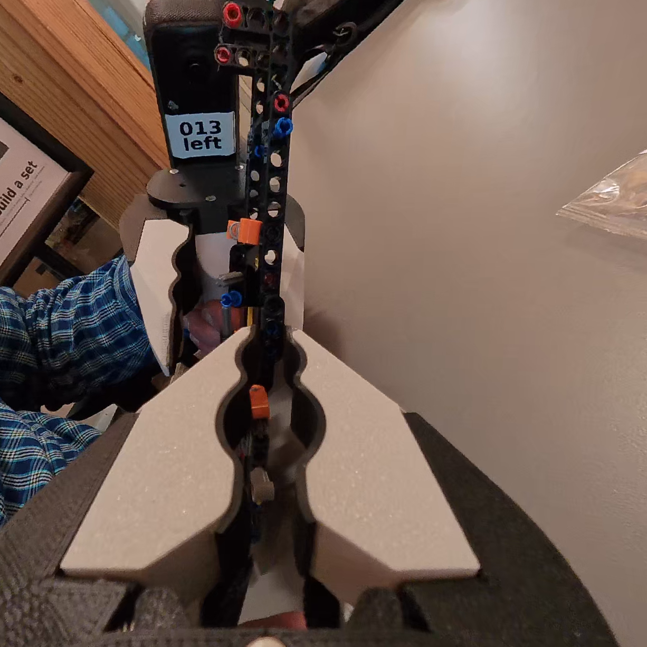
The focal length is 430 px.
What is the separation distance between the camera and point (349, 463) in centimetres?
8.0

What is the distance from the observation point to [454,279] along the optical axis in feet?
0.768

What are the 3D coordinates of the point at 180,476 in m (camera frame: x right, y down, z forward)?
(-0.026, 0.028, 0.073)

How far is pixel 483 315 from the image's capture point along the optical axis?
205mm

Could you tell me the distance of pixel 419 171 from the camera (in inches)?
13.14

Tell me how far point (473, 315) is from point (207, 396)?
151mm

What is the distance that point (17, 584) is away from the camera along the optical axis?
0.052 m

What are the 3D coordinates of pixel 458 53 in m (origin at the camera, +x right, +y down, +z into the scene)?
(0.115, -0.237, 0.430)

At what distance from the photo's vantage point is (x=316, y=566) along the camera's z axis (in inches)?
2.73

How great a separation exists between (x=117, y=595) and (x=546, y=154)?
10.91 inches

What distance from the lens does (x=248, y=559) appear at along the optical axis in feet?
0.622

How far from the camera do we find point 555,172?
0.242m

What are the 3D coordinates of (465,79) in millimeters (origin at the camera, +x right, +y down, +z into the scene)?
(109, -192, 385)

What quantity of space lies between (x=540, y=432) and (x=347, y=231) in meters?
0.227

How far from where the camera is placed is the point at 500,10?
428 mm

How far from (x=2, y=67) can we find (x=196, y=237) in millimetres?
567
